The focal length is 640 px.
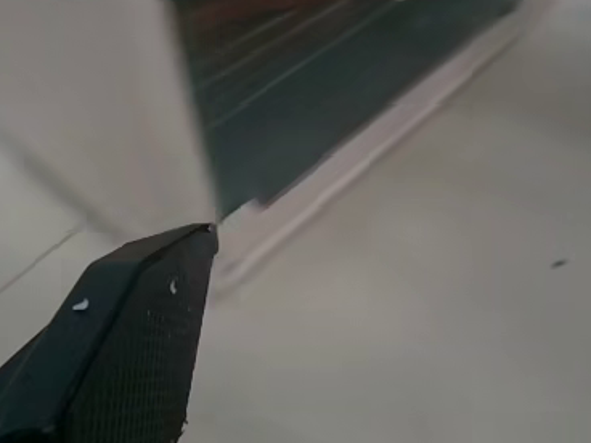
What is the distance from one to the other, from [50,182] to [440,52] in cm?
21.5

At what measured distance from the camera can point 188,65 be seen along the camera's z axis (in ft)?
0.678

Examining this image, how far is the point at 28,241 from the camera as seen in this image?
319 mm

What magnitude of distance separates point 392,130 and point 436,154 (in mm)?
27

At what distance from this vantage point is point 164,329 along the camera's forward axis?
8.5 cm

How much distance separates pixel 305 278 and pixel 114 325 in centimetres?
22.4

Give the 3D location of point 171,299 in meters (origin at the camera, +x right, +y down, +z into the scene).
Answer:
(-0.016, 0.010, 0.088)

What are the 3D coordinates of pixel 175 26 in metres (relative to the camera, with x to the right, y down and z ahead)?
(-0.036, -0.059, 0.192)

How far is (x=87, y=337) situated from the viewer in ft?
0.228

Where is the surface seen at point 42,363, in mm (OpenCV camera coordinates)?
(-25, 14, 67)

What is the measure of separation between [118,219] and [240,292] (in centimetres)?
6.5

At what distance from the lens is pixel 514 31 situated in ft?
1.210

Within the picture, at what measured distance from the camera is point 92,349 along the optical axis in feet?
0.223

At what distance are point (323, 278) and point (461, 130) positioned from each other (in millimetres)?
122

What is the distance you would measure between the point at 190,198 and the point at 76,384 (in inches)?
7.11

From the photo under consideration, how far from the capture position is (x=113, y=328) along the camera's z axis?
71 mm

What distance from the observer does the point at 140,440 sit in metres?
0.076

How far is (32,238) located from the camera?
31.9cm
